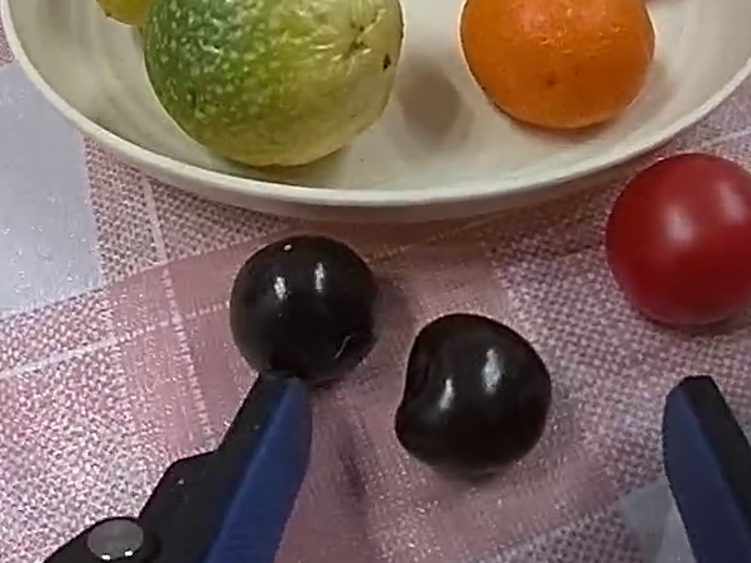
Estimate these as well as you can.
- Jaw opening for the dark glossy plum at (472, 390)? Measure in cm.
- about 2.3 cm
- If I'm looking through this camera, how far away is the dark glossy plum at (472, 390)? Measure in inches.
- about 4.4 in
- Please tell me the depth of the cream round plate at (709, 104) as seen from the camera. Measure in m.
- about 0.139 m
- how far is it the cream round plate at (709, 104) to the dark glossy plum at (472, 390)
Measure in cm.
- about 6.9 cm
